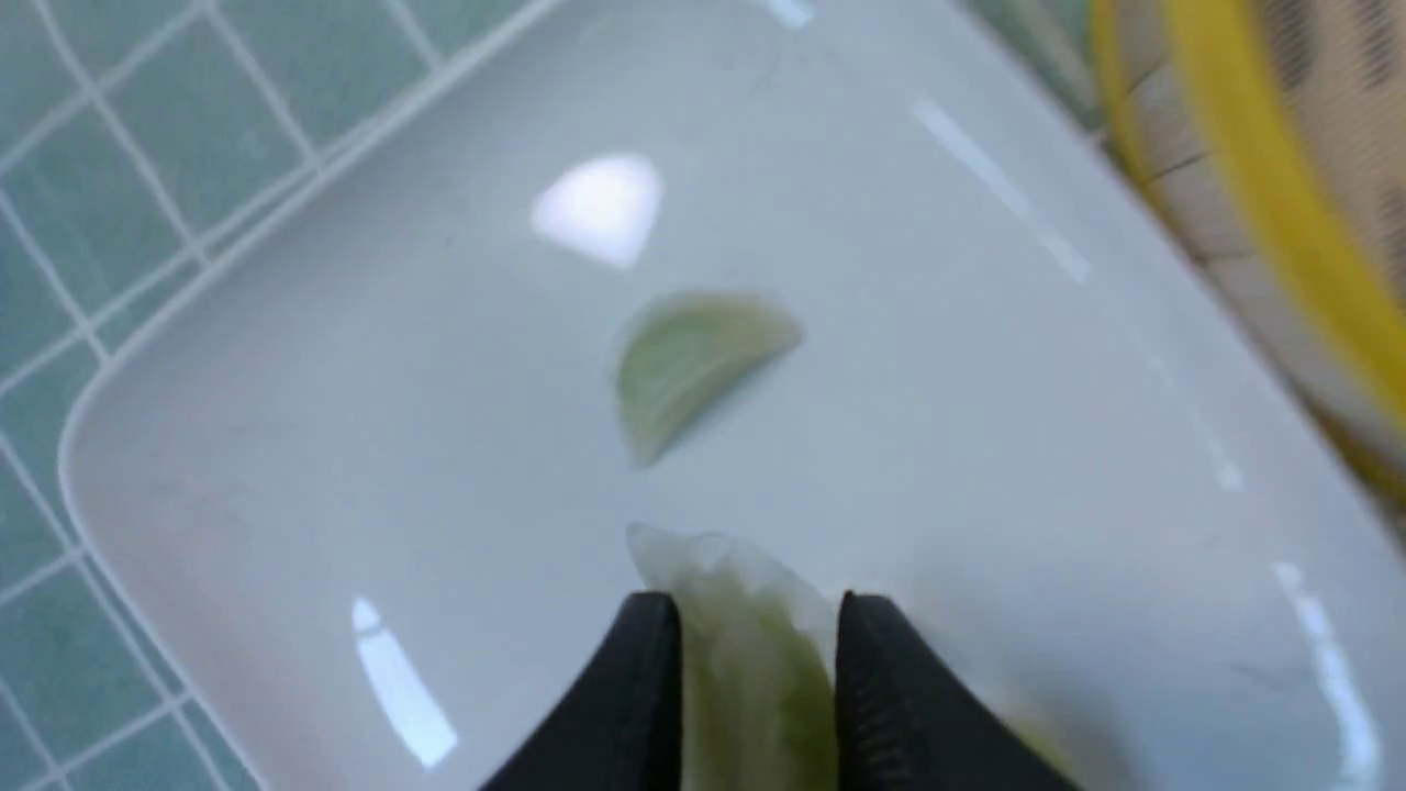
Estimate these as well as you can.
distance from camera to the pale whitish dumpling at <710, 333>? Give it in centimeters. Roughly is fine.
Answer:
21
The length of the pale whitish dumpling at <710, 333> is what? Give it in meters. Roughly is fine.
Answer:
0.04
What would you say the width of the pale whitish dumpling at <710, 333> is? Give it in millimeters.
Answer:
24
